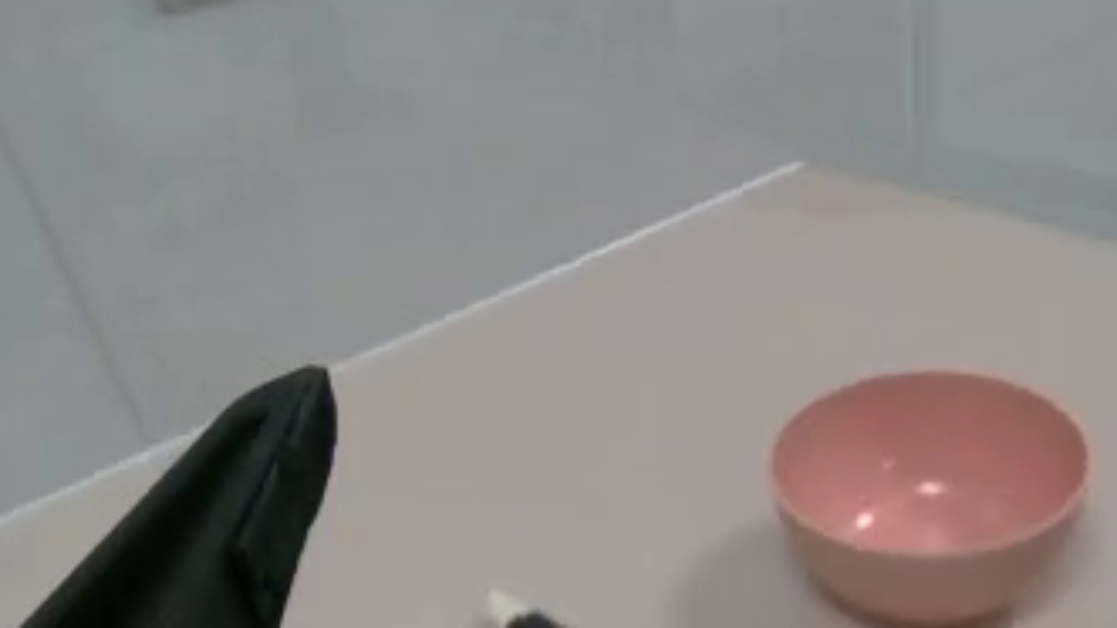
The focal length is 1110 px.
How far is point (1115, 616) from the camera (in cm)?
50.6
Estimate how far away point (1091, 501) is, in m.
0.581
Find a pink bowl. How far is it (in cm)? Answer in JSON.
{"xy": [926, 457], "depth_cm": 58.1}
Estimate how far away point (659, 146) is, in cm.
95.1
